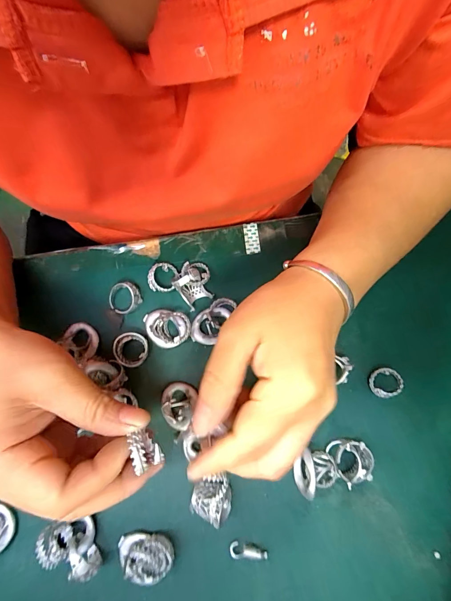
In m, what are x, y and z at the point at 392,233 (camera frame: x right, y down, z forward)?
(0.109, -0.044, 0.215)

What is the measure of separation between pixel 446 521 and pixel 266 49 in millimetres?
319

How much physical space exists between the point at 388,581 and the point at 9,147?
372 mm

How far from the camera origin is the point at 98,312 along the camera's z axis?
0.274m

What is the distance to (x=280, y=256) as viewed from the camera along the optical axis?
0.285m

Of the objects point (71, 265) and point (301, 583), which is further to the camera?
point (71, 265)

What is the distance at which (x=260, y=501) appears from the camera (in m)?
0.242

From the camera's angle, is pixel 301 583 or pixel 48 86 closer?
pixel 48 86

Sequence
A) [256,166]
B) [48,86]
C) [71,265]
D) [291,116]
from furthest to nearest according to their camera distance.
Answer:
1. [71,265]
2. [256,166]
3. [291,116]
4. [48,86]

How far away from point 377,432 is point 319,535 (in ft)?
0.278

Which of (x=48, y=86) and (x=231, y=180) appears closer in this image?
(x=48, y=86)

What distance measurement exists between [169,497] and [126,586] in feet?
0.208

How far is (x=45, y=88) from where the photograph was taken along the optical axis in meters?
0.146

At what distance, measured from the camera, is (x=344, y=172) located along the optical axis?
0.259 meters

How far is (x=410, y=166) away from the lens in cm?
21.9

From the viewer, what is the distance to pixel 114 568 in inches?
9.14

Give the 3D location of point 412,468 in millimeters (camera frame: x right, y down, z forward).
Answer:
(138, 124, 242)

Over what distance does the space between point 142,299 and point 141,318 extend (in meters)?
0.016

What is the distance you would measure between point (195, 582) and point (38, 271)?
269 millimetres

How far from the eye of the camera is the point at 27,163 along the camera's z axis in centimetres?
20.1

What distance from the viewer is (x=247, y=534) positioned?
0.771ft

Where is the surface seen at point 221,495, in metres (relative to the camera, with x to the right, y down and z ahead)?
(-0.003, 0.131, 0.220)

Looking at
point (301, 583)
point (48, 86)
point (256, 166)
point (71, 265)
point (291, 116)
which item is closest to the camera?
point (48, 86)
